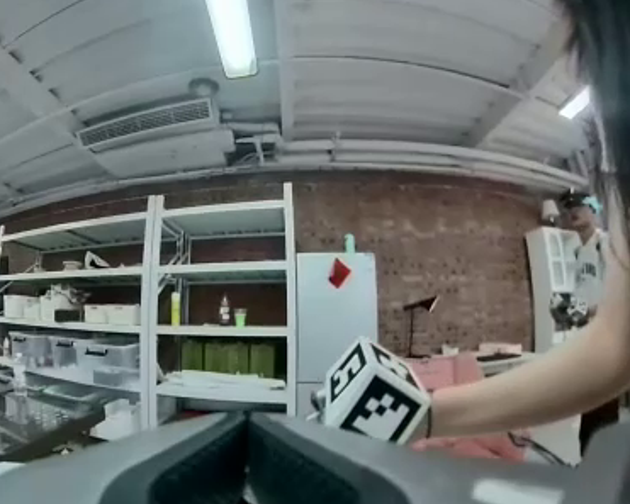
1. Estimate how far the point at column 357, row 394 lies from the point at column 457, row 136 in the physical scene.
Roughly 3.30m
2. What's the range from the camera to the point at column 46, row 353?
Roughly 1.29m
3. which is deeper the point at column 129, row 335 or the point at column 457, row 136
The point at column 457, row 136
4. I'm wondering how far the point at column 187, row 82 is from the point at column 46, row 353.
Roughly 2.63m
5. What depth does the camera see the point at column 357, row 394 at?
Roughly 0.18m
